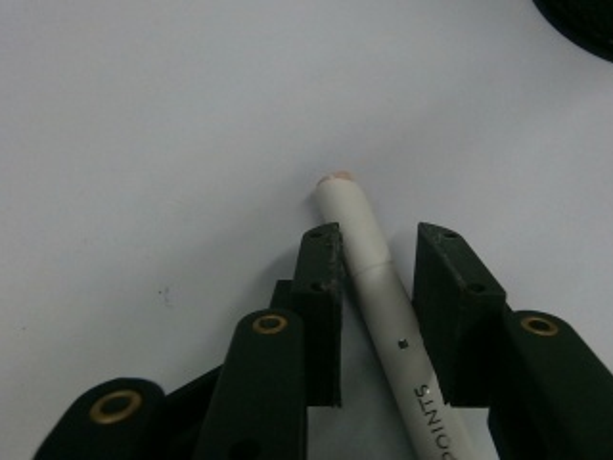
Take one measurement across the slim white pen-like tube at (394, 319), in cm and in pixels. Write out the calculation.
Physical size ~ 1.0 cm
Endpoints: (368, 331), (412, 312)
Size in the image = sqrt((412 - 368)**2 + (331 - 312)**2) = 48 px
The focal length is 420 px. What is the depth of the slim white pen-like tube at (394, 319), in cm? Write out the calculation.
Distance = focal length * physical size / size in the image = 420 * 1.0 / 48 = 8.8 cm
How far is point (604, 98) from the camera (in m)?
0.138
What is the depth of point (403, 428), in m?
0.103
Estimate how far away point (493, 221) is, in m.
0.122
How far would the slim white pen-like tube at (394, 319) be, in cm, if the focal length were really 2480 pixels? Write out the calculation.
Distance = focal length * physical size / size in the image = 2480 * 1.0 / 48 = 51.7 cm
